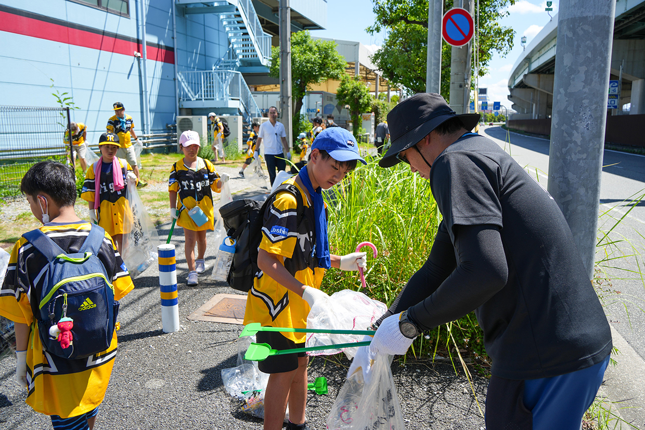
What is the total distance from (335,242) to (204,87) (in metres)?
18.6

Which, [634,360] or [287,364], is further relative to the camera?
[634,360]

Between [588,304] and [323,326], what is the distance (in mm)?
1123

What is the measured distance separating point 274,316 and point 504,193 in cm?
137

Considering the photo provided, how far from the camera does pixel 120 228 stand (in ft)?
17.6

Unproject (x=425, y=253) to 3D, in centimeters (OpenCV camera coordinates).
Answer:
(88, 33, 389)

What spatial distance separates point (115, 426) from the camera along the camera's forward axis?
115 inches

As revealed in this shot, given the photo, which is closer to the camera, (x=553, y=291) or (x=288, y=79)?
(x=553, y=291)

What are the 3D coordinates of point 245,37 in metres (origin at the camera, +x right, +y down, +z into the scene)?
(-3.91, -8.97, 23.05)

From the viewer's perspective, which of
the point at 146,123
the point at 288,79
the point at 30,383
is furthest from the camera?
the point at 146,123

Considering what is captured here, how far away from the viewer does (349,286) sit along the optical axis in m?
4.06

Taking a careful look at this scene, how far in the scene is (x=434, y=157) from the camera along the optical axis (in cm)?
177

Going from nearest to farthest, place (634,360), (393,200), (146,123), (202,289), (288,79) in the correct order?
(634,360) < (393,200) < (202,289) < (288,79) < (146,123)

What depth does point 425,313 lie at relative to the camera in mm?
1532

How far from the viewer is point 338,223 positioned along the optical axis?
14.6 ft

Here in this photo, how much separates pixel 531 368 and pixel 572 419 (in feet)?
0.81

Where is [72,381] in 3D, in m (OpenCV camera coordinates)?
(-1.19, 0.79, 2.16)

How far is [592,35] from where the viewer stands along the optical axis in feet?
7.88

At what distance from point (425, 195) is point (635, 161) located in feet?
58.5

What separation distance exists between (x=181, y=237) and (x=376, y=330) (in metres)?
6.51

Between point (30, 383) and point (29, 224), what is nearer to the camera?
point (30, 383)

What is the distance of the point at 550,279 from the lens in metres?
1.49

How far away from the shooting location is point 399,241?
13.1 feet
